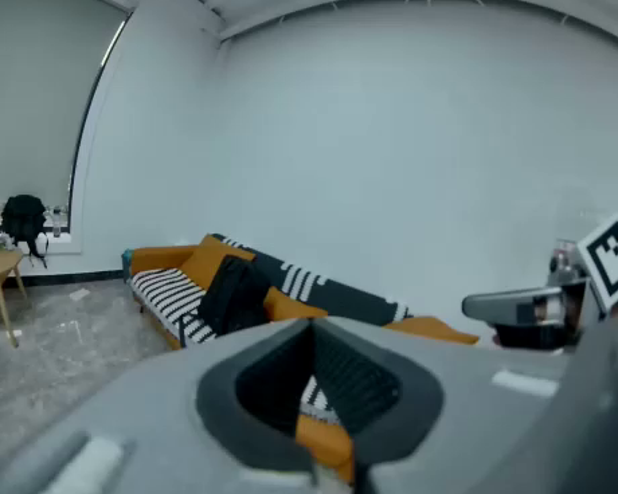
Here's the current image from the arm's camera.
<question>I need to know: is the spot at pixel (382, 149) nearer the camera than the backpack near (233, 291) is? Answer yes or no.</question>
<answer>No.</answer>
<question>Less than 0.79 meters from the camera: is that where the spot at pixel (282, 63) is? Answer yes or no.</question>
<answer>No.</answer>
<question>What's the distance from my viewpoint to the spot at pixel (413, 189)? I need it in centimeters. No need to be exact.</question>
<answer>The depth is 102 centimeters.</answer>
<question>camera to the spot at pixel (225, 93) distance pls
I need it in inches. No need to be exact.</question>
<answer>About 62 inches from the camera.</answer>
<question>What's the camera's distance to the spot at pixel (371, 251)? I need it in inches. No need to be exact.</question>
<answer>Approximately 45 inches.</answer>
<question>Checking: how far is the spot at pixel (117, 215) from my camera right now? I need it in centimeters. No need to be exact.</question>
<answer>It's about 147 centimeters away.</answer>
